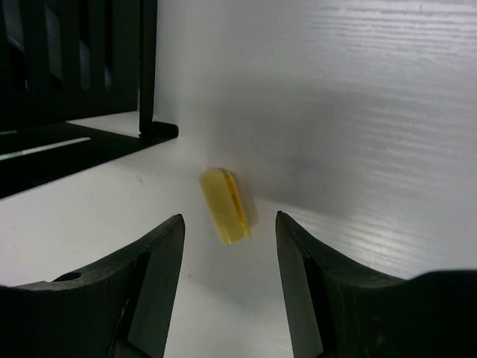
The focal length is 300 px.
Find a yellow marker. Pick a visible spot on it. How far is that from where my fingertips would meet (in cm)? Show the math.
Where the fingertips would meet: pixel (229, 219), depth ≈ 14.9 cm
Yellow marker: pixel (218, 183), depth ≈ 15.8 cm
Ahead = object depth − fingertip depth = 15.8 − 14.9 = 0.9 cm
Right of the fingertips ≈ -0.7 cm
Down from the fingertips ≈ -1.8 cm
Straight-line distance = √(ahead² + right² + down²) = √(0.9² + (-0.7)² + (-1.8)²) = 2.1 cm
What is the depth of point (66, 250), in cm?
24.3
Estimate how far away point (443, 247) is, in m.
0.148
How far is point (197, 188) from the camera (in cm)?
18.4
